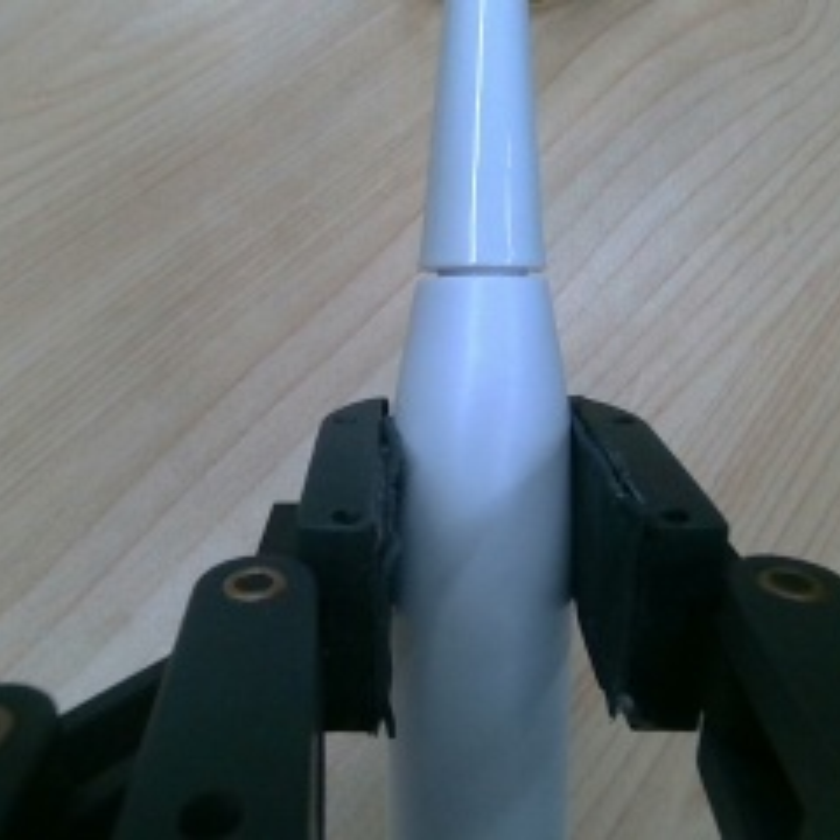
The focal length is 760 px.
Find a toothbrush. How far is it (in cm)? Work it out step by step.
Pixel: (484, 404)
Edges: (398, 419), (569, 421)
Size in pixels = √((569 − 398)² + (421 − 419)²) = 171 px
Actual size ≈ 2.1 cm
Distance = focal length × actual size / size in pixels = 760 × 2.1 / 171 = 9.3 cm
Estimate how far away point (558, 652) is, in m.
0.095
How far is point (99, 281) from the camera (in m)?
0.188
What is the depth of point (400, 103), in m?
0.202
